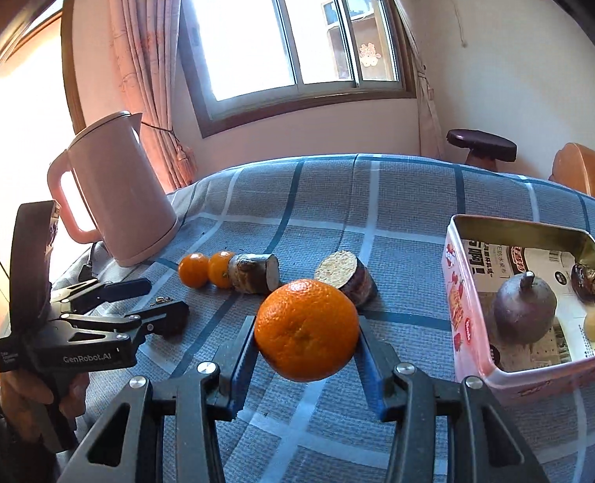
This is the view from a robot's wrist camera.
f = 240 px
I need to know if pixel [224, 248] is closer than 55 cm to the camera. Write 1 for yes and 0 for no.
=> 1
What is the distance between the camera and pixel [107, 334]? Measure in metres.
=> 0.107 m
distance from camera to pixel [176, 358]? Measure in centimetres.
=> 16.6 cm
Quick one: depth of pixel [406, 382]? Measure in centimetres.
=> 6.3 cm
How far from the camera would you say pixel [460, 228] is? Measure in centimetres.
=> 18.5 cm
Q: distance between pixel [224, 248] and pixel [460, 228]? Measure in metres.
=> 0.266 m
